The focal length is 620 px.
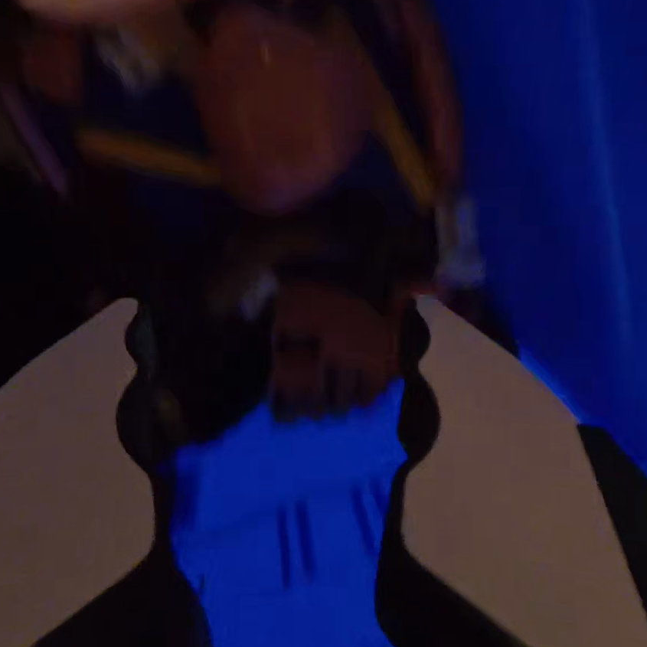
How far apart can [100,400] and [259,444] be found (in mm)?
121

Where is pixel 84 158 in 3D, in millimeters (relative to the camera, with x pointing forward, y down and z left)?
(175, -47, 70)

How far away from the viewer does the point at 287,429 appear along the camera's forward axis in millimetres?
211

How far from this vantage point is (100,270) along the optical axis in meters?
0.19

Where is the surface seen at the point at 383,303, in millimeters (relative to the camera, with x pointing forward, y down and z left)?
(195, -6, -17)

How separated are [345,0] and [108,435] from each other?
0.424ft

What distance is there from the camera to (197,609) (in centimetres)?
15.9

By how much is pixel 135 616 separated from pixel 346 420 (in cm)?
14.2

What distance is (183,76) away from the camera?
0.17m

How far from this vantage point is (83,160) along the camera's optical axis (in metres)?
0.17

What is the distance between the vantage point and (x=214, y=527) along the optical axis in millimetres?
184

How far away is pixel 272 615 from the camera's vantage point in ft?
0.51

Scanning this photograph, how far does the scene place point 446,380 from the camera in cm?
10.0

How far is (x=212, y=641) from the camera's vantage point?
0.15 meters

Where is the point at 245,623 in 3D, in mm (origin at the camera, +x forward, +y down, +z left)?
(155, 78, 21)
